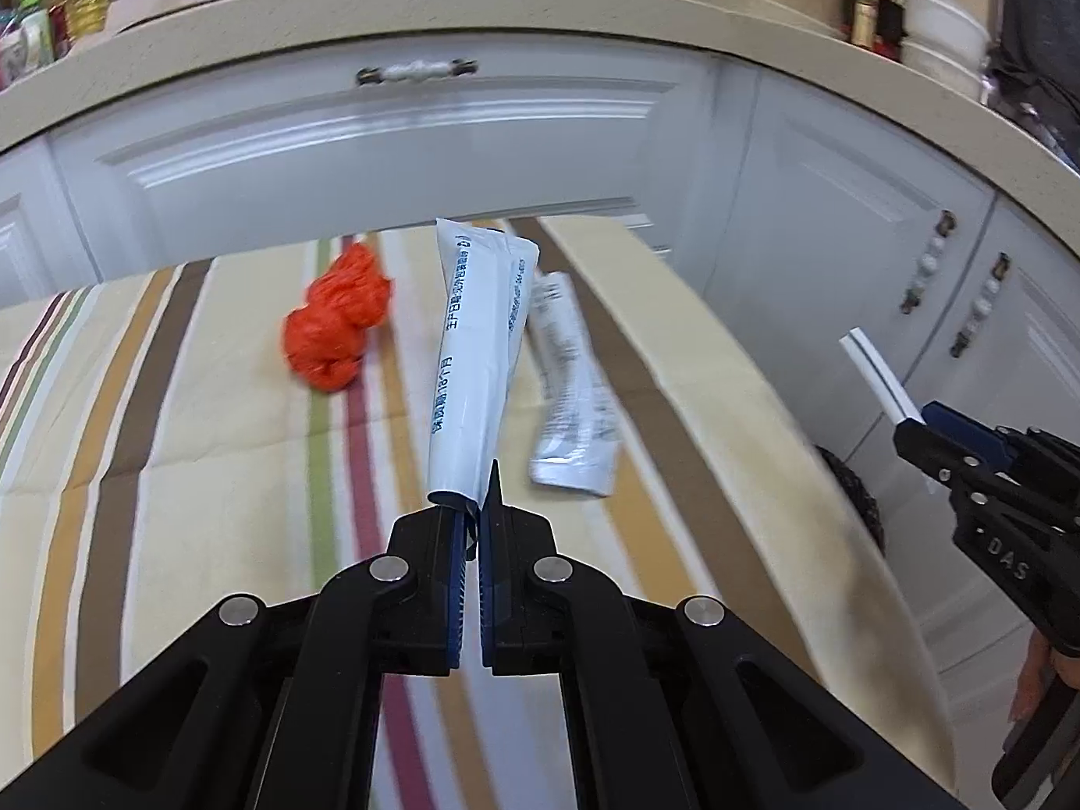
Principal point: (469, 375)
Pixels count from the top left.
**Question:** how far is the white wrapper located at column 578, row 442 from the camera along each axis (x forward, y right, z up)? give three numbers in mm.
**Answer:** (205, 45, -38)

